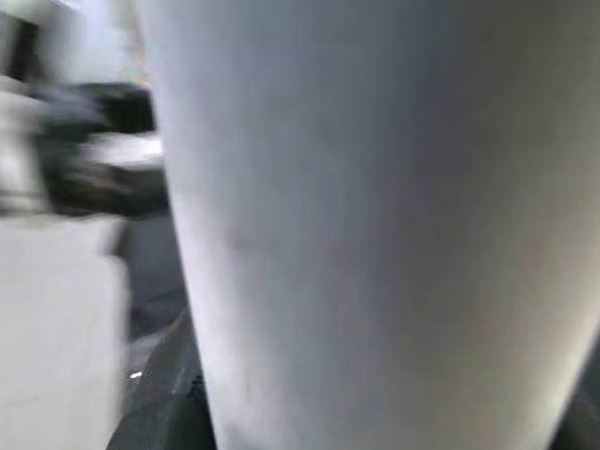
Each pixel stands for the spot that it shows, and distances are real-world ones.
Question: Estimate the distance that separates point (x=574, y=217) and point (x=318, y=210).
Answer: ~27 mm

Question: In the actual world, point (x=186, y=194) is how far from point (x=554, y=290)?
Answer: ~45 mm

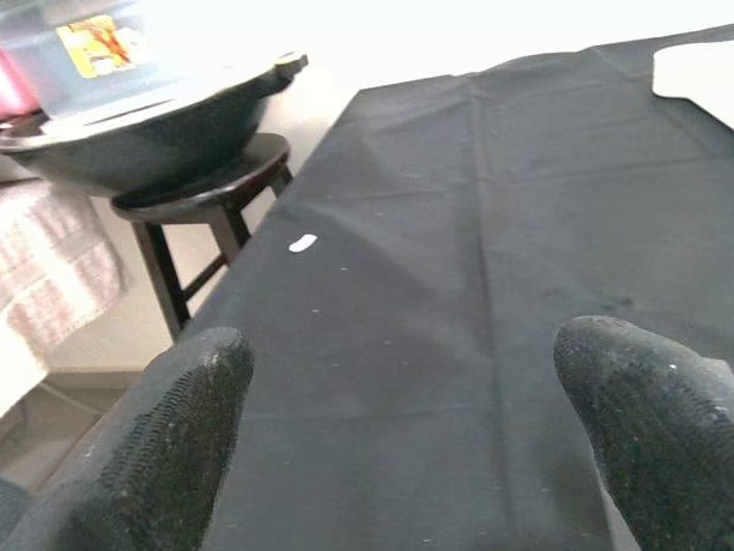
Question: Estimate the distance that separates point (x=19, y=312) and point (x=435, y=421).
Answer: ~628 mm

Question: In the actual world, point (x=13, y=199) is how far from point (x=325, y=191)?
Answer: ~466 mm

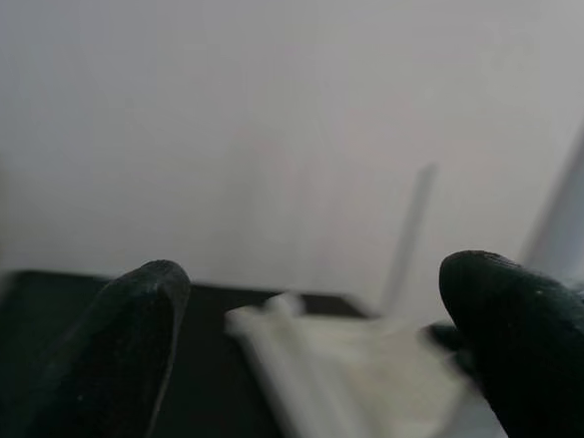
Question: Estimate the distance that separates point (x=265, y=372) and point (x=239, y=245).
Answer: ~334 mm

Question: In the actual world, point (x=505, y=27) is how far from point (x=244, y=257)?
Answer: ~729 mm

